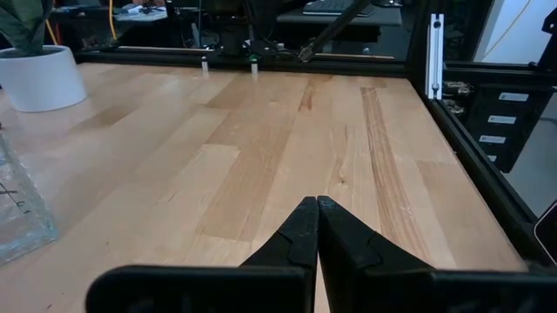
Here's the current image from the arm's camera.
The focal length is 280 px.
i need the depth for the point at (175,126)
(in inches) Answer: 14.5 in.
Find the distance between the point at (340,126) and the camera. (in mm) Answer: Roughly 368 mm from the viewpoint.
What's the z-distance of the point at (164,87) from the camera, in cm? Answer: 49.8 cm from the camera.
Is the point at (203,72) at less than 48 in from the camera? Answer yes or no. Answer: yes
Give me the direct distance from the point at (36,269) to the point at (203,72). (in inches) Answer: Best guess: 18.2 in.
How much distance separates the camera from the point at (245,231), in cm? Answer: 21.6 cm, roughly.
